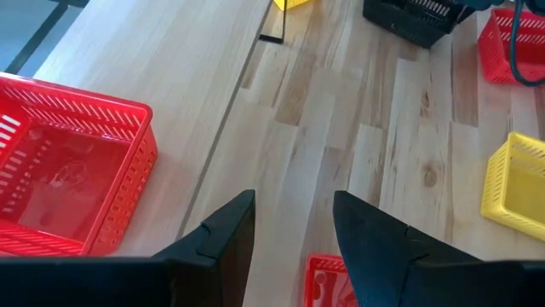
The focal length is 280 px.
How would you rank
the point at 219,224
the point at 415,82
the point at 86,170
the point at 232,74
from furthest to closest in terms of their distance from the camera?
the point at 415,82 → the point at 232,74 → the point at 86,170 → the point at 219,224

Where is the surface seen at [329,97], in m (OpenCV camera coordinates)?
(0.088, -0.093, 0.436)

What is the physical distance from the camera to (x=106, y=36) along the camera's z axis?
28.7 cm

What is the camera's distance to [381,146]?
0.41 metres

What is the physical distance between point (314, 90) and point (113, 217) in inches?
13.44

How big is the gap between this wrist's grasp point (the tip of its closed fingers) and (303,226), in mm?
261

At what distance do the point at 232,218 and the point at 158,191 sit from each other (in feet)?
0.56

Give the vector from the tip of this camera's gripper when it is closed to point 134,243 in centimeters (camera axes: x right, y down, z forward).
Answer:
(-11.7, 4.7, 9.9)

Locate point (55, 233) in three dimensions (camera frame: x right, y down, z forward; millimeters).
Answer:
(-169, 60, 211)

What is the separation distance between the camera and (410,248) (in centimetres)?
6.3

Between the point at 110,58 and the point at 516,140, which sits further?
the point at 516,140

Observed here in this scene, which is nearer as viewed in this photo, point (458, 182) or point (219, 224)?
point (219, 224)

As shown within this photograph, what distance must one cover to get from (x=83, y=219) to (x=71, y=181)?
37 millimetres

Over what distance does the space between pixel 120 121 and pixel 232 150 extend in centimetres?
19.6

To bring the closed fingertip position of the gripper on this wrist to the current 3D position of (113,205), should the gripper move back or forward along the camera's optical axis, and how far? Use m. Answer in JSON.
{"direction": "forward", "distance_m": 0.067}

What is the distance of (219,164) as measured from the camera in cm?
39.0

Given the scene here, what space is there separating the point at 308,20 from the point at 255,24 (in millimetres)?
246

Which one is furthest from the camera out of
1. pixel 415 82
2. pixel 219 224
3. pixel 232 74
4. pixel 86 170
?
pixel 415 82

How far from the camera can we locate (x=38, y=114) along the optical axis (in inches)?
9.39

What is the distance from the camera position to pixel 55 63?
0.899ft

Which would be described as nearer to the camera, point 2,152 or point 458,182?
point 2,152

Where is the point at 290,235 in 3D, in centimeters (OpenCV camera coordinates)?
(2.1, 10.2, 35.4)

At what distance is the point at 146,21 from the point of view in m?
0.29

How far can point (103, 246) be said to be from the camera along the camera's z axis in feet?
0.59

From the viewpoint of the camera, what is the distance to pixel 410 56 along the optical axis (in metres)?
0.47

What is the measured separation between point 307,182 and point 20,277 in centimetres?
35.8

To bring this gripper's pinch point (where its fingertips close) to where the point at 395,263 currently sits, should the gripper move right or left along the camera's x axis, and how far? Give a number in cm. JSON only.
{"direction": "right", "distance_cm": 1.8}
